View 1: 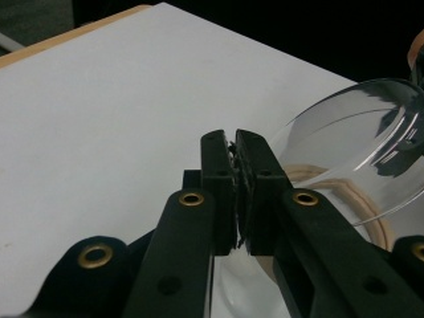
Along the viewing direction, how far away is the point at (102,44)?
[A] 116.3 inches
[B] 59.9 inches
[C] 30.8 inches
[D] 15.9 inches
[D] 15.9 inches
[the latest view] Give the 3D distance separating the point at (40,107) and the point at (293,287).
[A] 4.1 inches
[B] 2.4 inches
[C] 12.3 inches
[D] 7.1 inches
[C] 12.3 inches
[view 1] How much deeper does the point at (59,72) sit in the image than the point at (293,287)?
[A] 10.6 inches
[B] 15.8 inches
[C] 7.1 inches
[A] 10.6 inches
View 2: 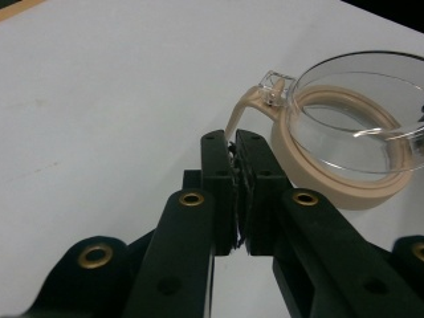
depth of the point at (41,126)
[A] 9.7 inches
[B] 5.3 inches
[A] 9.7 inches
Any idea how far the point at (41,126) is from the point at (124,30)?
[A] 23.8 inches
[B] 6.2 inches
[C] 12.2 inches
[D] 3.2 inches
[B] 6.2 inches
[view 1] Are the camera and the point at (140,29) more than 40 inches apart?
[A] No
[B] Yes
[A] No
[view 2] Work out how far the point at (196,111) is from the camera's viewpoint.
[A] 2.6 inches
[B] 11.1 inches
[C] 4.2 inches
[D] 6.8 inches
[B] 11.1 inches
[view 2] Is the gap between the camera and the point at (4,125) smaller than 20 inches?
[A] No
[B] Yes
[B] Yes
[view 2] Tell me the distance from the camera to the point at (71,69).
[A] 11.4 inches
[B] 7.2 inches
[A] 11.4 inches
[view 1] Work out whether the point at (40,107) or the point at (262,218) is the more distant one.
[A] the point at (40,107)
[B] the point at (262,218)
[A] the point at (40,107)
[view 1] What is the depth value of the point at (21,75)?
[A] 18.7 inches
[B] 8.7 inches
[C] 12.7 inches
[C] 12.7 inches
